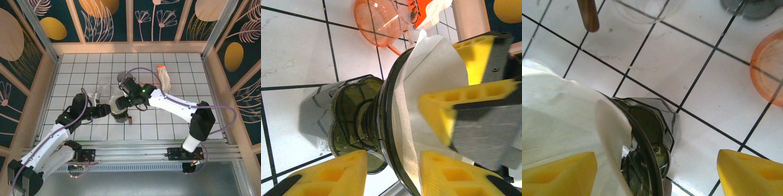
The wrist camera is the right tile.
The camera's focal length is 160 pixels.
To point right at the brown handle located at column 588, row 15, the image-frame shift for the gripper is up.
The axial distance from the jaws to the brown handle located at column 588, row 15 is 16.4 centimeters.
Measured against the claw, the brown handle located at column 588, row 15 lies left.
